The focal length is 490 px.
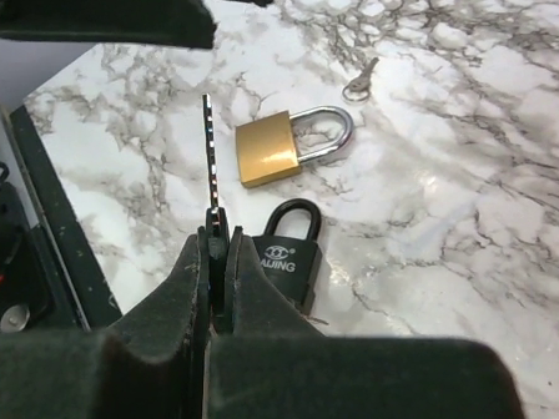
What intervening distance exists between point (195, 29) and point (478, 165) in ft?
0.868

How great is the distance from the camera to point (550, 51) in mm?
391

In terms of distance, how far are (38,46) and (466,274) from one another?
60.4cm

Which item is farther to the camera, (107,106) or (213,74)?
(107,106)

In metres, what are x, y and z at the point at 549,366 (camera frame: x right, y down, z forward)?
(0.145, 0.084, 0.277)

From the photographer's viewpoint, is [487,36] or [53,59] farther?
[53,59]

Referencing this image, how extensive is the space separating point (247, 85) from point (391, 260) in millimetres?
243

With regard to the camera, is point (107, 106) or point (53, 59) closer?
point (107, 106)

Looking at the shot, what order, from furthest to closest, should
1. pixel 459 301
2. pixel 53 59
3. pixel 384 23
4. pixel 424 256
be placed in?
1. pixel 53 59
2. pixel 384 23
3. pixel 424 256
4. pixel 459 301

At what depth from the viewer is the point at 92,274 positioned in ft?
1.381

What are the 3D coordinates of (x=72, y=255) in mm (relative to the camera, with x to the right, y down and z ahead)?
(-191, 42, 442)

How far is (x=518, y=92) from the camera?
0.379 metres

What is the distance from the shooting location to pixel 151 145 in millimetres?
487

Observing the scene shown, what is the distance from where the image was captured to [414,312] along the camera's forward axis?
0.315m

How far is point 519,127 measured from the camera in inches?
14.30

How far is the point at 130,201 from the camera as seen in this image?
45.2cm

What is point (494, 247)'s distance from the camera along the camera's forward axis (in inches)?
12.66

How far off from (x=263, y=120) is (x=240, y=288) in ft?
1.123

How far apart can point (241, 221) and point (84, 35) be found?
0.816 ft

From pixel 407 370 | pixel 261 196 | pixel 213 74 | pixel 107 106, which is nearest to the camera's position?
pixel 407 370

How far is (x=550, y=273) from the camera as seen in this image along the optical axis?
0.303m

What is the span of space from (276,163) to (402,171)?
0.098 m

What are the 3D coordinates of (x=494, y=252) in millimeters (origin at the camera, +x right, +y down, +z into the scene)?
(135, 27, 320)
